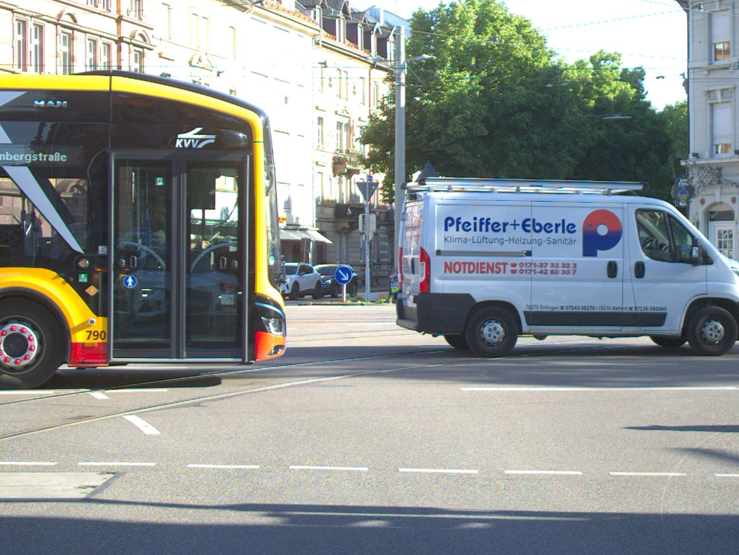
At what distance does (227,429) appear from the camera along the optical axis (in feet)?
43.2

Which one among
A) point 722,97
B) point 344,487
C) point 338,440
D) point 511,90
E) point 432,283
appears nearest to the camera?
point 344,487

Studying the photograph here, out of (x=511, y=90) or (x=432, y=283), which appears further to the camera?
(x=511, y=90)

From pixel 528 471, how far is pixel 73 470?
2999 millimetres

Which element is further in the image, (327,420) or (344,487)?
(327,420)

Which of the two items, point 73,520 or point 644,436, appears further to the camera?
point 644,436

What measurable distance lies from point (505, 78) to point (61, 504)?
63.7 meters

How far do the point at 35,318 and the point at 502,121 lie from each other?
2128 inches

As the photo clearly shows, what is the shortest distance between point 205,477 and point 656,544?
3293 millimetres

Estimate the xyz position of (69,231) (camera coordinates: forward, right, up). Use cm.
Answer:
(1660, -302, 46)

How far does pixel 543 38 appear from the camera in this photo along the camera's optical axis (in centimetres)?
7121

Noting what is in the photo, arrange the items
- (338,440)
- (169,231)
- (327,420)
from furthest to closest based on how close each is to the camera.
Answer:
(169,231) > (327,420) > (338,440)

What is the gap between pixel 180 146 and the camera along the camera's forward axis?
54.9ft

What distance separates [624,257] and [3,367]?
8720 millimetres

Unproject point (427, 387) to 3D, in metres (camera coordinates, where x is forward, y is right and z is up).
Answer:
(17.15, 0.60, -1.14)

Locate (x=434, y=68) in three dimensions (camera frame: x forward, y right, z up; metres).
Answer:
(68.89, 2.73, 8.69)

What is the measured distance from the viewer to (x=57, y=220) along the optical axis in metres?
16.7

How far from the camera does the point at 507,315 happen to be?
21.5m

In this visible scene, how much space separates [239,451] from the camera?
11846 millimetres

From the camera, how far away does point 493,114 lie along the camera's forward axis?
6636 cm

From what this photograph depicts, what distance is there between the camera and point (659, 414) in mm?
14742

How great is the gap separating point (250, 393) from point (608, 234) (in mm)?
7102

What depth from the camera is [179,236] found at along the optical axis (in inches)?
660
